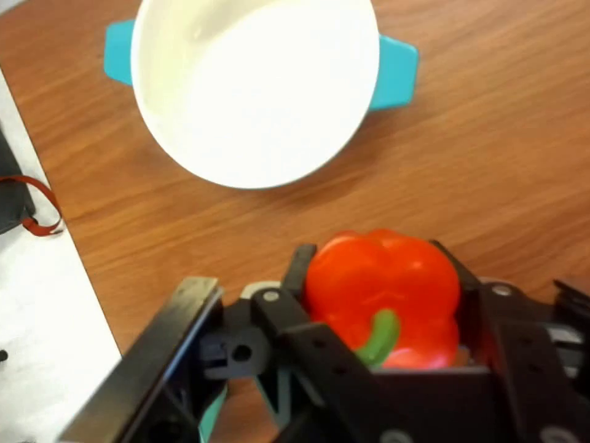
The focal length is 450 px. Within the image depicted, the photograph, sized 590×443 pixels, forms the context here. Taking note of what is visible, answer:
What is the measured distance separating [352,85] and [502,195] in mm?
114

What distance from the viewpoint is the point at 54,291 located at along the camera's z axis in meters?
1.127

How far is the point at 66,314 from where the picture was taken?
1.129 metres

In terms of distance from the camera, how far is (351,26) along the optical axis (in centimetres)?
22.7

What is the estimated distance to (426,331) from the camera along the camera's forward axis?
0.134 metres

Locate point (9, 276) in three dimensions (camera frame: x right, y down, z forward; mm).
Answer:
(-725, 140, 1139)

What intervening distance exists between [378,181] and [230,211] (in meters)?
0.097

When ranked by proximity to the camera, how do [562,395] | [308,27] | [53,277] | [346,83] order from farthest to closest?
[53,277]
[308,27]
[346,83]
[562,395]

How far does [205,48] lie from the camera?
0.912ft

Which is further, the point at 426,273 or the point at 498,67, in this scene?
the point at 498,67

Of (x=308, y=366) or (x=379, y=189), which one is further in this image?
(x=379, y=189)

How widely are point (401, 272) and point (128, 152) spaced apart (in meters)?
0.229

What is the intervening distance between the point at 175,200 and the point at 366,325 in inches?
7.98

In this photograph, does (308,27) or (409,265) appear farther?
(308,27)

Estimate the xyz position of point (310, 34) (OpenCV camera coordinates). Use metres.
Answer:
(0.009, -0.111, 0.269)

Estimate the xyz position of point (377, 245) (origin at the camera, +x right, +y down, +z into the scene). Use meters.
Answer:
(0.026, 0.008, 0.141)

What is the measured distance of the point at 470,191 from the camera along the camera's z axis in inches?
10.73

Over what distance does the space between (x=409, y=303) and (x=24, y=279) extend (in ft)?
4.058

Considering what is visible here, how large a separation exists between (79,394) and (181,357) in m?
1.242

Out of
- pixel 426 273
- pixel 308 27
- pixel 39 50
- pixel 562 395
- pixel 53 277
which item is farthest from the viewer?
pixel 53 277

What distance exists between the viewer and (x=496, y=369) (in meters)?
0.096

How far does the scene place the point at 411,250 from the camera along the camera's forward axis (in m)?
0.139

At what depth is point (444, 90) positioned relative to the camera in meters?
0.267
